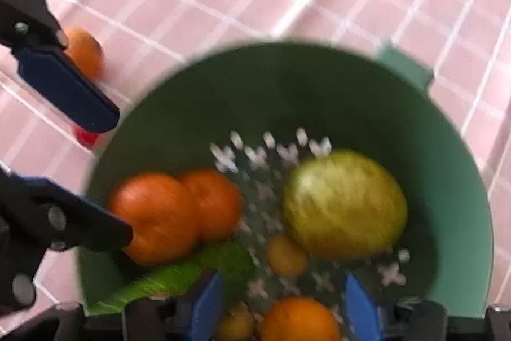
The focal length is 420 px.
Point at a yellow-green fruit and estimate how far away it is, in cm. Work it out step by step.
Pixel: (342, 203)
Opposite edges: (287, 226), (399, 187)
Size in the image = √((399 - 287)² + (226 - 187)²) = 119 px
Physical size ≈ 6.1 cm
Depth = focal length × physical size / size in the image = 420 × 6.1 / 119 = 21.5 cm
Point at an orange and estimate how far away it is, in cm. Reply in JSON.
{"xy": [298, 333], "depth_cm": 20.5}
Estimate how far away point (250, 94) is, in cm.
23.1
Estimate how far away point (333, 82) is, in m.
0.219
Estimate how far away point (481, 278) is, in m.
0.177
